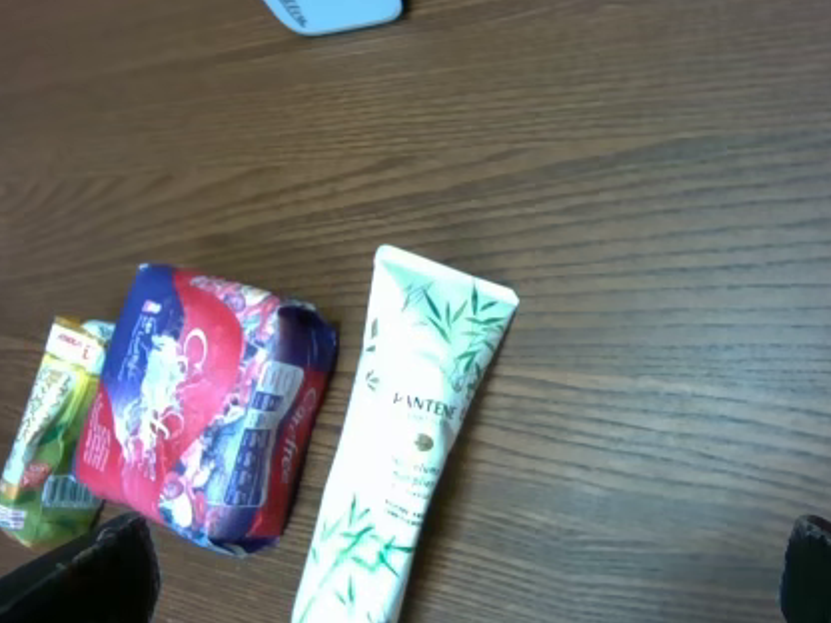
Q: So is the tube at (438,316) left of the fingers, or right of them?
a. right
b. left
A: b
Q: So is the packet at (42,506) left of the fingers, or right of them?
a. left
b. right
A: a
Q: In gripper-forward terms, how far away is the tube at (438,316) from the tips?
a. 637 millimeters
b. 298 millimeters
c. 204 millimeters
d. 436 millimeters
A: c
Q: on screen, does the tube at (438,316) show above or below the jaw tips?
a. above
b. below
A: a
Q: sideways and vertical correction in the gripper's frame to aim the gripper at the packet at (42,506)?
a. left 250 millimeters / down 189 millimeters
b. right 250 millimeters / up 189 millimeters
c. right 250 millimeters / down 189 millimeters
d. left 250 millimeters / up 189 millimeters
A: a
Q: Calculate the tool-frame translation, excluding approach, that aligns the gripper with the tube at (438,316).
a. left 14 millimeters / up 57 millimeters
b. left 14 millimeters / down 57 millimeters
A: b
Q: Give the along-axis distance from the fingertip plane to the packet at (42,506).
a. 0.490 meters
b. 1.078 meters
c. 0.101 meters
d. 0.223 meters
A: d
